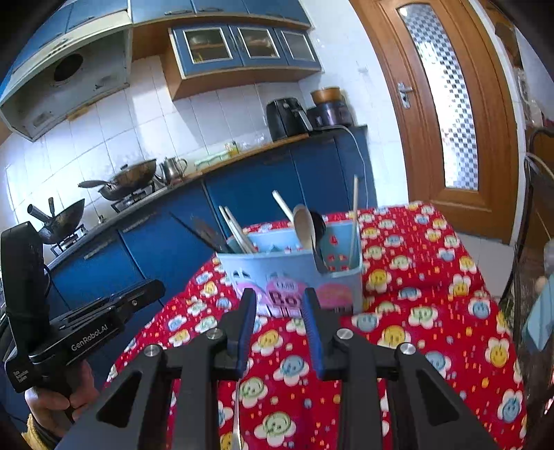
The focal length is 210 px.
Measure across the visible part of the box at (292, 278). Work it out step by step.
Physical size ≈ 12.6 cm
Endpoints: (286, 228), (297, 316)
Size in pixels = √((297 - 286)² + (316 - 228)²) = 89 px
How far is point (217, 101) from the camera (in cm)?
117.5
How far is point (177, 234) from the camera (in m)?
0.756
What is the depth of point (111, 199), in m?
0.728
